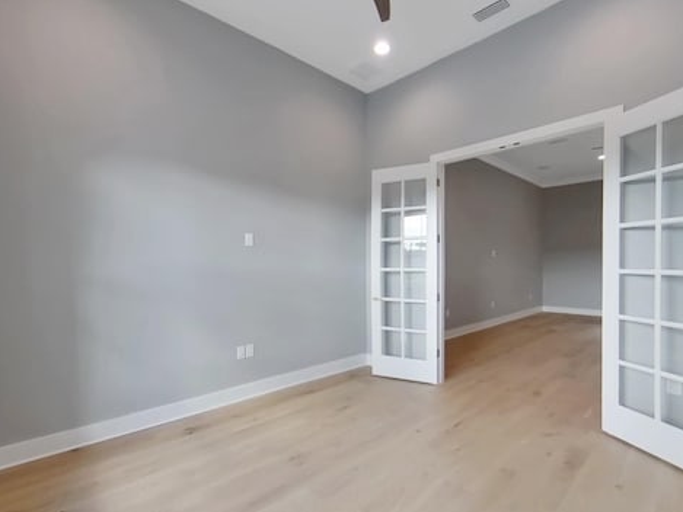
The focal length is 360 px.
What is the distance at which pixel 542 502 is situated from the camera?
1799mm

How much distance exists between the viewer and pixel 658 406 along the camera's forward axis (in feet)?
7.22

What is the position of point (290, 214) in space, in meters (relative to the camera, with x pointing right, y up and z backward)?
(-0.51, 0.40, -3.66)

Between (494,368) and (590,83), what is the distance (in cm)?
294

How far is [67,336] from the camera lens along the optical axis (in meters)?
2.38

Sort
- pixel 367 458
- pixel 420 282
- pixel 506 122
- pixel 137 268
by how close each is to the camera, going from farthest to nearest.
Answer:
pixel 420 282 → pixel 506 122 → pixel 137 268 → pixel 367 458

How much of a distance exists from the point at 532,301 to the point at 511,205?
2.34m

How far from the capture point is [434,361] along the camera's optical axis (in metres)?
3.61

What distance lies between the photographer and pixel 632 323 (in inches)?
95.8

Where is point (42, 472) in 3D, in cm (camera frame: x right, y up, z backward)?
(-174, -127, -211)

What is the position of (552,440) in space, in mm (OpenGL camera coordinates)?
(1453, -1273, -2443)

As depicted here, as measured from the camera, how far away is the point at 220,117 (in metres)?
3.17

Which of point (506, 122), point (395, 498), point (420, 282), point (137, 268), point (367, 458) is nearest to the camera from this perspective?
point (395, 498)

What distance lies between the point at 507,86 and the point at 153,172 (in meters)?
3.00

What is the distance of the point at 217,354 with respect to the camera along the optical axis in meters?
3.08

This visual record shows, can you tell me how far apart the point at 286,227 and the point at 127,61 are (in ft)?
5.79

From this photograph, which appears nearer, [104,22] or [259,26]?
[104,22]

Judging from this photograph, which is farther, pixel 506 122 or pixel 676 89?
pixel 506 122

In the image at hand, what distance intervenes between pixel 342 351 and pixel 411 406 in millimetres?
1207

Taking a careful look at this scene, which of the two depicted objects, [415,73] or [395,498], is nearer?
[395,498]

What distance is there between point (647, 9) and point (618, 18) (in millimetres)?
165

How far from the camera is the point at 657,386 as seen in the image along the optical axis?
221 cm

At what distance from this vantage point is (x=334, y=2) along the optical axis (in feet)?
9.67
